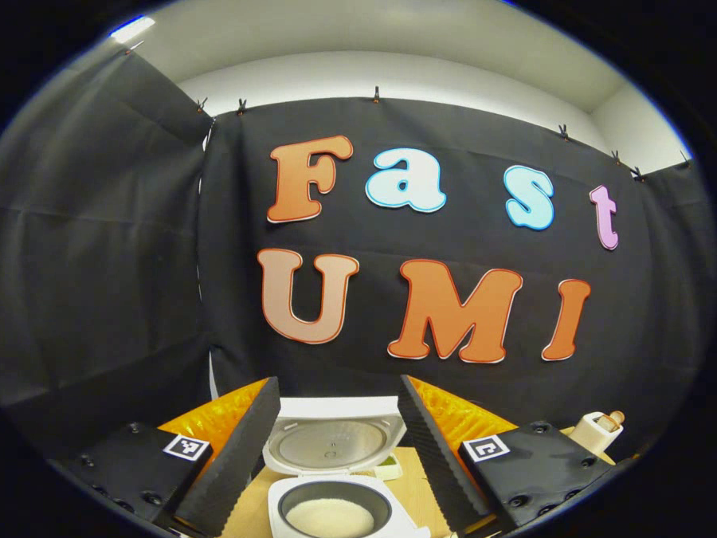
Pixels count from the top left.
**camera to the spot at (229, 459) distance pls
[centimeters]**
I'd say 5.9 centimeters.

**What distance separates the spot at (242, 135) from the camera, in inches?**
That's 30.8 inches.

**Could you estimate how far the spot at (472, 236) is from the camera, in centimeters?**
65.4 centimeters.

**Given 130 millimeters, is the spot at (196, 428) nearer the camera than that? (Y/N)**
Y

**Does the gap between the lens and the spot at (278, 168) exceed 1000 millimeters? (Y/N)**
N

